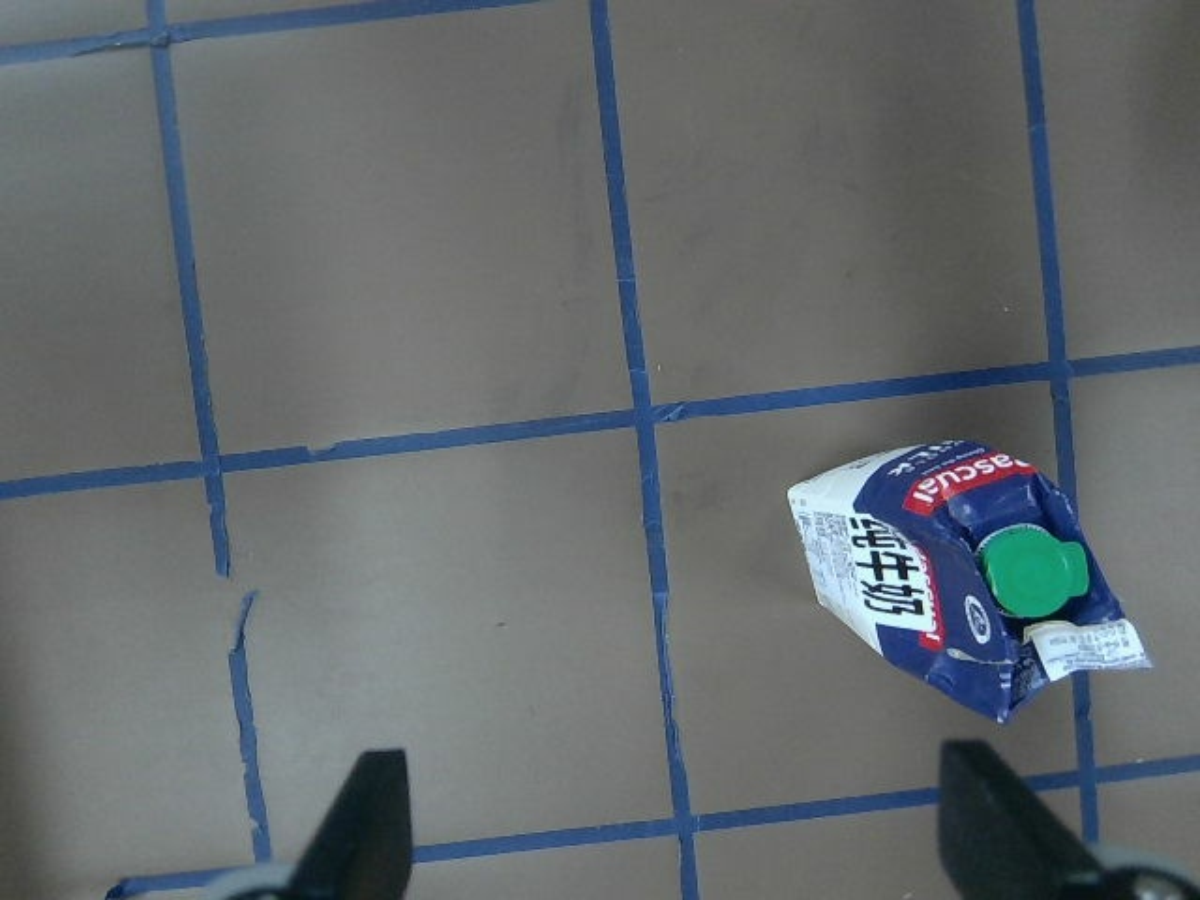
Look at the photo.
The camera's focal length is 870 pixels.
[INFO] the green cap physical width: 3.5 cm
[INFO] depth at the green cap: 30.3 cm
